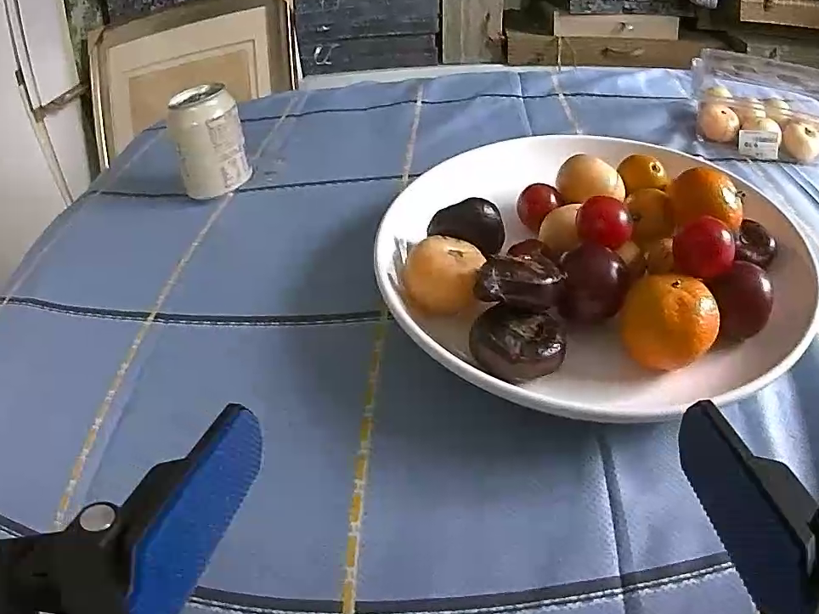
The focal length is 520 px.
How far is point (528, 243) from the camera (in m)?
0.29
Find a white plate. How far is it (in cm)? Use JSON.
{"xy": [598, 385], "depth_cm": 23.6}
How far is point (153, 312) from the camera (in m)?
0.30
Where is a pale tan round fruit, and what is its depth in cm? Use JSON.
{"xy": [437, 273], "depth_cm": 25.9}
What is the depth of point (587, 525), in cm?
18.9
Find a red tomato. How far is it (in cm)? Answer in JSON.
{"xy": [703, 246], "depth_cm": 23.2}
